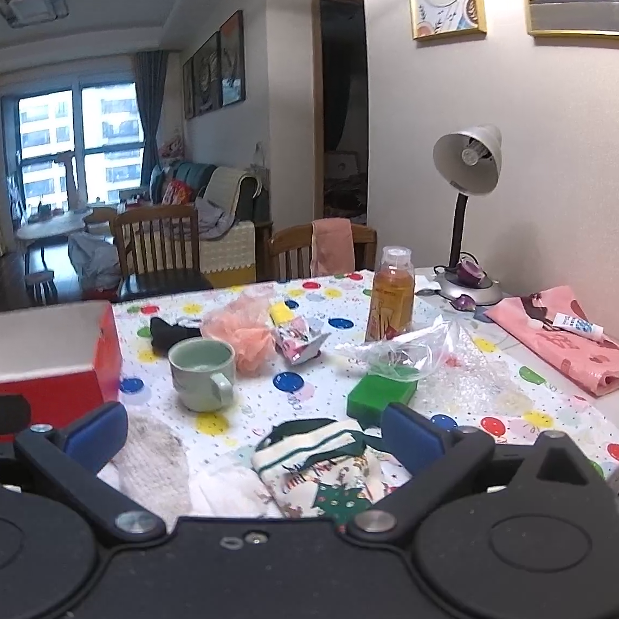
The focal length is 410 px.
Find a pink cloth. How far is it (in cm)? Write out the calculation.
Pixel: (330, 234)
Edge pixels: (311, 248), (353, 244)
Size in the image = sqrt((353 - 311)^2 + (248 - 244)^2) = 42 px
Real size: about 15.2 cm
Depth = focal length * real size / size in the image = 410 * 15.2 / 42 = 148.4 cm
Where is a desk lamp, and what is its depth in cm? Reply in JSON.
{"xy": [466, 155], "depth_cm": 65.6}
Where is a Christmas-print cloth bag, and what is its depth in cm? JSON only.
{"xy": [318, 466], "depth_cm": 37.5}
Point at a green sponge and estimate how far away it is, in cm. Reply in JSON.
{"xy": [373, 393], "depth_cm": 49.2}
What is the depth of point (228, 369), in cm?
49.7
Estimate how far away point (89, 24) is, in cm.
302.7
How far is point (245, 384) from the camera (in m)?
0.58
